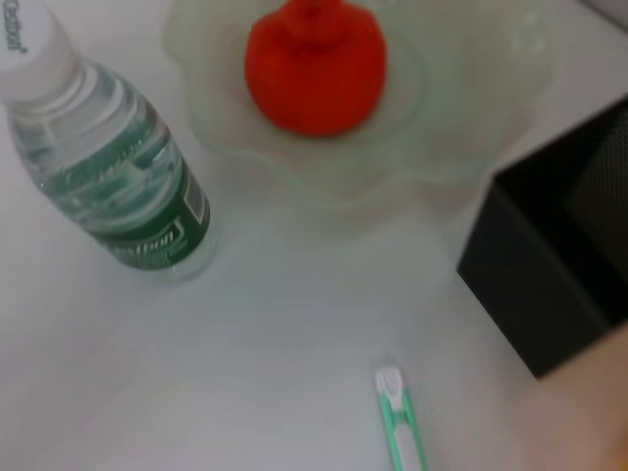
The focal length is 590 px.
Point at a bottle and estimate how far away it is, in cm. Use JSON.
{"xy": [107, 195], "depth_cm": 24.7}
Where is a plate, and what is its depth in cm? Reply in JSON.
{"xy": [472, 107], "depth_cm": 36.7}
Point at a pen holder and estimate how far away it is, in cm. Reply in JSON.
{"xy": [560, 264], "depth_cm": 21.7}
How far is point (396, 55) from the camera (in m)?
0.385
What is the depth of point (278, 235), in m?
0.347
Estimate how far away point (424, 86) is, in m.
0.376
